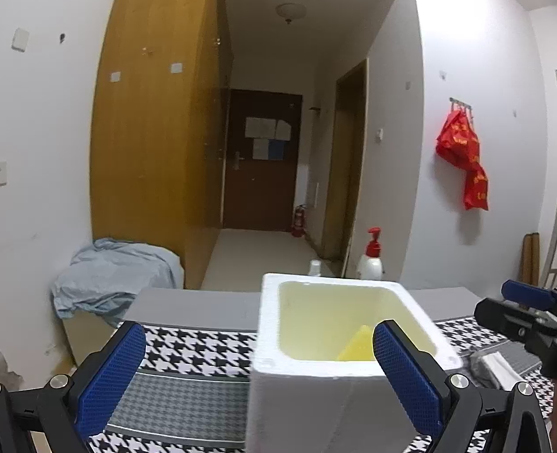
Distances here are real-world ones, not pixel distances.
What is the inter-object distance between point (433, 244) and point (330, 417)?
5.308ft

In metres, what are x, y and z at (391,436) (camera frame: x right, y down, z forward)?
(0.114, 0.198, 0.192)

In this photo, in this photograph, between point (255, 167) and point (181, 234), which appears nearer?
point (181, 234)

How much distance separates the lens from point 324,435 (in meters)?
0.185

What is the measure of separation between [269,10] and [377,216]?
218.0 centimetres

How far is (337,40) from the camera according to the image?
8.599 ft

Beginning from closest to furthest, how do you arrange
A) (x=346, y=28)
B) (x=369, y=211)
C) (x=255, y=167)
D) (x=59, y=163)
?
(x=59, y=163)
(x=369, y=211)
(x=346, y=28)
(x=255, y=167)

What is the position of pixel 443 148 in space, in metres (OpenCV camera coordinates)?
(0.930, -0.447, 1.305)

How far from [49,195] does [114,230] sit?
19.74 inches

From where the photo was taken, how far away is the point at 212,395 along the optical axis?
30.9 centimetres

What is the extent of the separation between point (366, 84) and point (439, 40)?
84.7 centimetres

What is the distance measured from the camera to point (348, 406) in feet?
0.574

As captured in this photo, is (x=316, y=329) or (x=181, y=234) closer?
(x=316, y=329)

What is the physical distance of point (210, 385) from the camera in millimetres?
328

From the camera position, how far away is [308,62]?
3.530m

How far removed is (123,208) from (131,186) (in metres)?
0.137

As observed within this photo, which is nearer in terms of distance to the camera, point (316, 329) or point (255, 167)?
point (316, 329)

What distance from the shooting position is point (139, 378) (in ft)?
1.019

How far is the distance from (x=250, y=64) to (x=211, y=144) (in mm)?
2022

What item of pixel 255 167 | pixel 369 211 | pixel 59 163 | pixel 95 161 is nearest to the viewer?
pixel 59 163

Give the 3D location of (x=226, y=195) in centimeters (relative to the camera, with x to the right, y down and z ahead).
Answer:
(-74.9, -45.4, 390.9)

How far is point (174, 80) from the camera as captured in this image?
122.6cm

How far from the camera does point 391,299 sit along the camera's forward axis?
307mm
